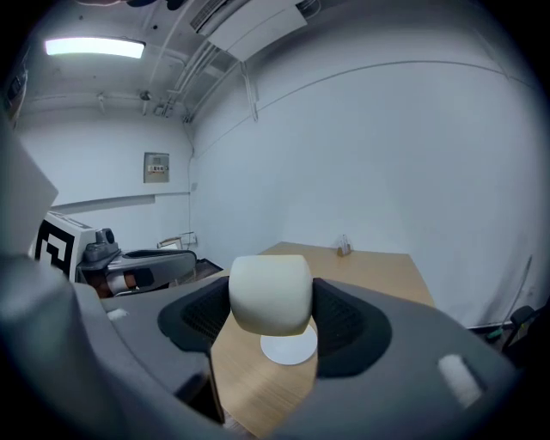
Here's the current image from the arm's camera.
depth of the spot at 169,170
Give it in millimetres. The depth is 1761 millimetres.
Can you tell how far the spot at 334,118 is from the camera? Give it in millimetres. The depth is 704 millimetres.
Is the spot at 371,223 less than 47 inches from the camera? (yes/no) yes
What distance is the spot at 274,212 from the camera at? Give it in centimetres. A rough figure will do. About 111 centimetres.
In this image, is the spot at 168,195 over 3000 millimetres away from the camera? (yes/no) no
